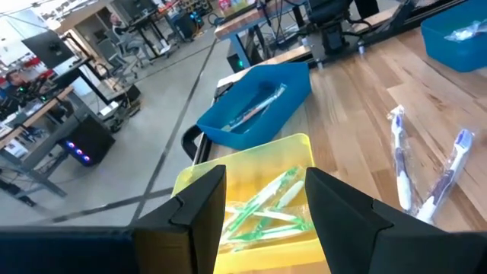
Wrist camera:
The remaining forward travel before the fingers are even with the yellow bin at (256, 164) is 12.4 inches.
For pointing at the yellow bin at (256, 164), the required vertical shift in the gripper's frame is down.
